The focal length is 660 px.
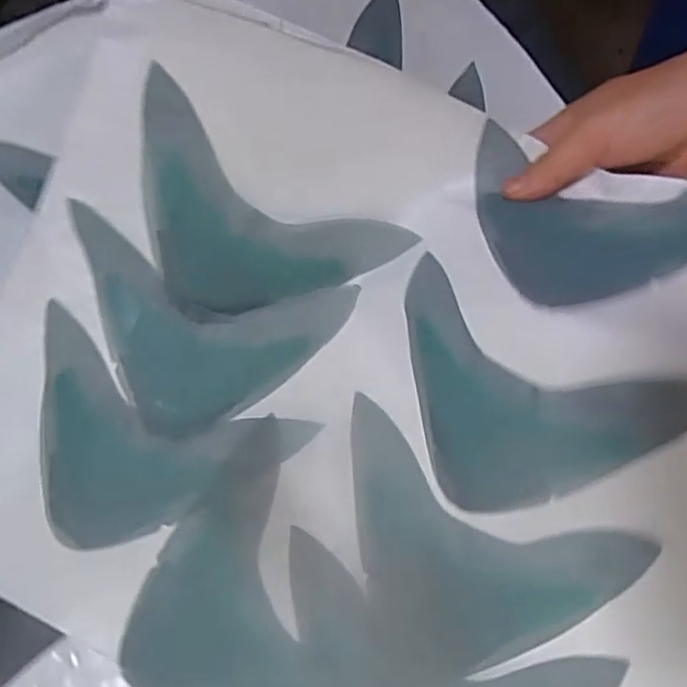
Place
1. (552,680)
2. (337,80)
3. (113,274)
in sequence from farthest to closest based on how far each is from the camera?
(113,274), (337,80), (552,680)

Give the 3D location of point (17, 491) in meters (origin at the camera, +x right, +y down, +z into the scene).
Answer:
(-0.191, 0.087, 0.390)

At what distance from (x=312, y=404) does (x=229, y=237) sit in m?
0.12

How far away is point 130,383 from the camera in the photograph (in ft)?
1.33

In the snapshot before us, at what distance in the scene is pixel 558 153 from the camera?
377 mm

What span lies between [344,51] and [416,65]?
349 millimetres

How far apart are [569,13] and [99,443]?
4.059 feet

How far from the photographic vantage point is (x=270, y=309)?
41.7 centimetres

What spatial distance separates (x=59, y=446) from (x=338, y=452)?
0.554 feet

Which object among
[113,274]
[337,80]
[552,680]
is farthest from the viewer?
[113,274]

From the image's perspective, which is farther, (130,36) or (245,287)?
(245,287)

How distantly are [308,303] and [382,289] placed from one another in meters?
0.05

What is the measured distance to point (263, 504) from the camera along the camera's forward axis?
38.3 cm

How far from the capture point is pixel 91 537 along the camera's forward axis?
1.237 feet

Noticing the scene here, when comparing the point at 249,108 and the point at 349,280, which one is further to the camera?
the point at 349,280

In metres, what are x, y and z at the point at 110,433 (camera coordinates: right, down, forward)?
(-0.141, 0.055, 0.402)

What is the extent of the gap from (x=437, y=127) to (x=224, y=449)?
0.746 ft

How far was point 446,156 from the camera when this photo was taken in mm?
394

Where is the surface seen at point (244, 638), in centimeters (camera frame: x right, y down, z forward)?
(-5.3, 15.8, 35.7)

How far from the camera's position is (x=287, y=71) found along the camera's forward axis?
36.5cm

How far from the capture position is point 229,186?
39.8 centimetres

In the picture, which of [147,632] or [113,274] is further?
[113,274]

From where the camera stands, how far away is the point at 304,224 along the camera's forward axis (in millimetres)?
408
